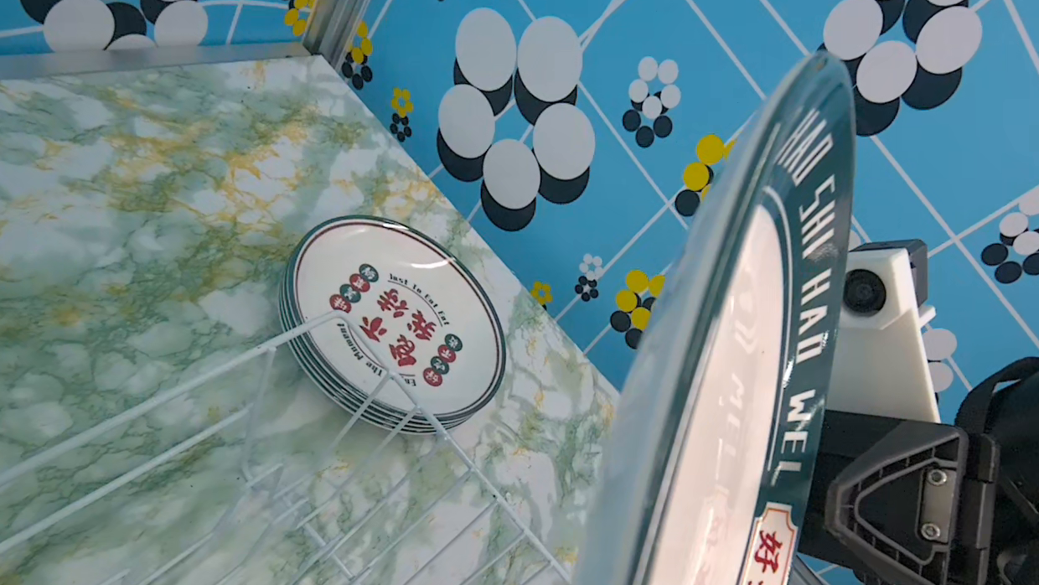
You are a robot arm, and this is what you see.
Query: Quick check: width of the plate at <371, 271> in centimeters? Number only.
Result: 19.8
